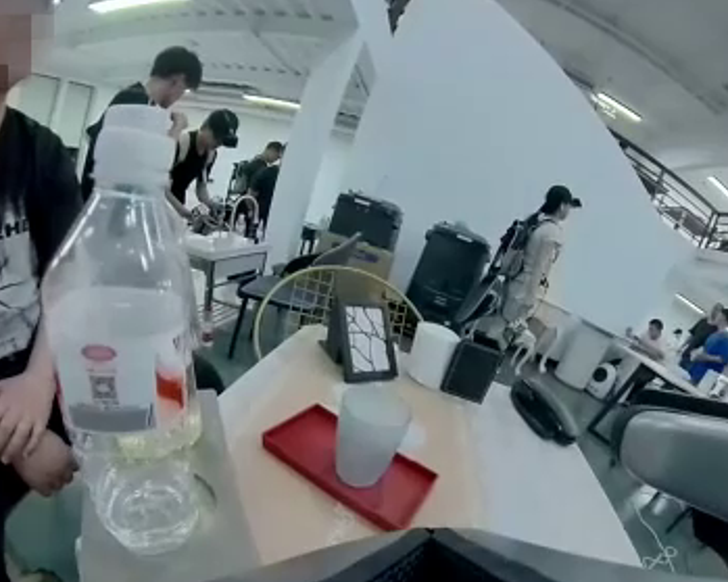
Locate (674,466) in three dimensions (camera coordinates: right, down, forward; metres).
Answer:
(0.087, 0.045, 0.052)

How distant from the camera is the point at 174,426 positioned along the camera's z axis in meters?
0.135

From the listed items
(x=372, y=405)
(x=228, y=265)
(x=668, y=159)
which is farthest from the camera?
(x=668, y=159)

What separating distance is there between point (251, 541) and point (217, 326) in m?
2.029

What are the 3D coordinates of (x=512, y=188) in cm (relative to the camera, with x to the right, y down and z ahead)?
(140.5, -107.2, 294.6)

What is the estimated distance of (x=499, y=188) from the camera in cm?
295.8

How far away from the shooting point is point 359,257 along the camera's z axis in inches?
98.65

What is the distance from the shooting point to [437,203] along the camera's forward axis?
3046mm

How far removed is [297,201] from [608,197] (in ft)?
10.180

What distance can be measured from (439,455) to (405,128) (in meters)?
3.233

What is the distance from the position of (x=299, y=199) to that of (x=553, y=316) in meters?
2.681

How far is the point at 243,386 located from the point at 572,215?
350.9 centimetres

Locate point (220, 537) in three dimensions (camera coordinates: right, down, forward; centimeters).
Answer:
(-10.4, 15.2, 16.2)

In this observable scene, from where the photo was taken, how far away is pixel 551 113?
9.252 ft

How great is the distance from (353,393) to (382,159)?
10.227 ft

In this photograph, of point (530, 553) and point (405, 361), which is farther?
point (405, 361)

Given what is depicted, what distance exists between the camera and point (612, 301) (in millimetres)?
2923

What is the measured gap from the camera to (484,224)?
118.27 inches

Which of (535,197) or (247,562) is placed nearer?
(247,562)

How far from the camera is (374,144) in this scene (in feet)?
10.206

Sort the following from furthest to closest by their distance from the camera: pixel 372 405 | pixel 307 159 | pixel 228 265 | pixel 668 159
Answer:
pixel 668 159 > pixel 307 159 > pixel 228 265 > pixel 372 405

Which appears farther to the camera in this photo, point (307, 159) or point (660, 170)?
point (660, 170)

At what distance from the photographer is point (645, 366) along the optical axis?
5.248ft
